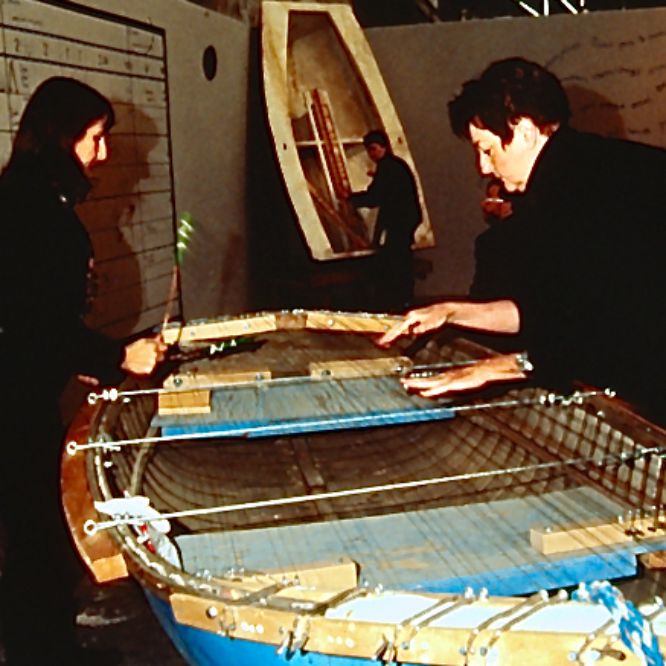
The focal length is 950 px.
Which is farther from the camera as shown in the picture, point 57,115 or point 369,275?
point 369,275

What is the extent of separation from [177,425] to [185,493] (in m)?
0.20

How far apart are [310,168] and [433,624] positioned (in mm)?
6231

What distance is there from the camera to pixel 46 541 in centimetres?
202

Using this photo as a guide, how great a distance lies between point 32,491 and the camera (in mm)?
2005

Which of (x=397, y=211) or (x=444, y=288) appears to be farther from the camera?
(x=444, y=288)

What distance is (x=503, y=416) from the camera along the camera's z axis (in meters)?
2.65

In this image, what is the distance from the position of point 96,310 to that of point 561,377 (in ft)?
9.42

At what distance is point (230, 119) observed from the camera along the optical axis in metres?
6.89

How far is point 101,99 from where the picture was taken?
2.17 m

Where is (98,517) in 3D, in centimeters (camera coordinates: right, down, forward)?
(-42, 33, 169)

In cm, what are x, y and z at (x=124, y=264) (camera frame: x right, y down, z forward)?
(-114, -37, 510)

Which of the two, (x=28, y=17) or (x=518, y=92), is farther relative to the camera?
(x=28, y=17)

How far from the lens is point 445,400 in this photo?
2629 mm

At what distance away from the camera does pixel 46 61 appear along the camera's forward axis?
4227 mm

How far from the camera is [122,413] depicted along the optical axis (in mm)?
2552

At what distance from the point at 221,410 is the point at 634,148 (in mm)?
1273

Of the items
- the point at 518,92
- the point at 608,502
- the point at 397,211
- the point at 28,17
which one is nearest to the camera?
the point at 608,502

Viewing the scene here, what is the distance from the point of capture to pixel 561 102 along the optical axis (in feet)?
7.67

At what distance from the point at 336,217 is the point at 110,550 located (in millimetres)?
5556

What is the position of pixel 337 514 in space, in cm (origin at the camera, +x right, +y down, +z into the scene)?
(1, 43, 228)

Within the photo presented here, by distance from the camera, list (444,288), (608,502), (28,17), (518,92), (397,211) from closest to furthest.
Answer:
1. (608,502)
2. (518,92)
3. (28,17)
4. (397,211)
5. (444,288)

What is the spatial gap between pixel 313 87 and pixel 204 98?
135cm
